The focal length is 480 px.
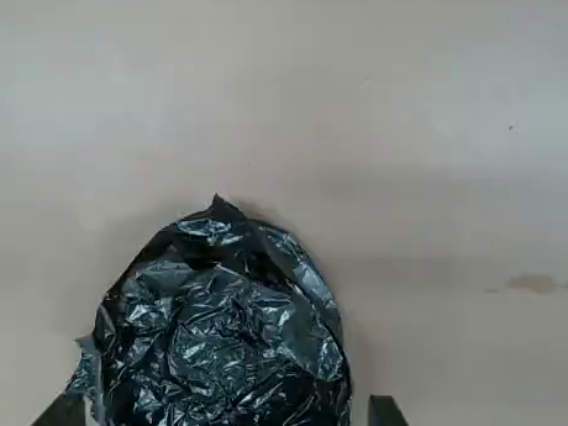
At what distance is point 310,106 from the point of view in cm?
54.5

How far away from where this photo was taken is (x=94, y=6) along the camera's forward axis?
0.51 m

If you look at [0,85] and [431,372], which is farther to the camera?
[431,372]

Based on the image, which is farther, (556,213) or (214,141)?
(556,213)

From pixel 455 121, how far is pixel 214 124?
271 mm

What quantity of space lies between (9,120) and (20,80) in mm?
45

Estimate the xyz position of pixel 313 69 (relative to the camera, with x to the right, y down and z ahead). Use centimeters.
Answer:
(3.1, -15.6, 54.0)

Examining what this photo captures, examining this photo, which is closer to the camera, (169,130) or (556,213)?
(169,130)

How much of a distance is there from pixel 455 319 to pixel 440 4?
363 mm

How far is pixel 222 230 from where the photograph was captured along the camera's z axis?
46.2cm

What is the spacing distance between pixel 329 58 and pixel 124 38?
0.22 meters

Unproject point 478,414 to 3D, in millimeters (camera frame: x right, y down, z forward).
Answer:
(253, 262, 619)

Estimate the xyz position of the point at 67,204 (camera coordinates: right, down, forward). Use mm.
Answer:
(-250, -10, 540)

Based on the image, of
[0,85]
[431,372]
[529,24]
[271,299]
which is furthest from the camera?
[431,372]

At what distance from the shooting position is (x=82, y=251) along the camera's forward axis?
0.55m

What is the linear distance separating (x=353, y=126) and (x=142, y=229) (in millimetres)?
268

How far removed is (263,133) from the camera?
21.48 inches

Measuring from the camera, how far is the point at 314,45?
0.54 metres

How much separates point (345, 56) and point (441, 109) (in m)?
0.12

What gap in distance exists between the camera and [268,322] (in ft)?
1.46

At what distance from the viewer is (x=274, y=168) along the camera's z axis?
0.55 meters

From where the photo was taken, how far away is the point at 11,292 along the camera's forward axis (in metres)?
0.55

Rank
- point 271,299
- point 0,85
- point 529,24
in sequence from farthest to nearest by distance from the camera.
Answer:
point 529,24 > point 0,85 > point 271,299
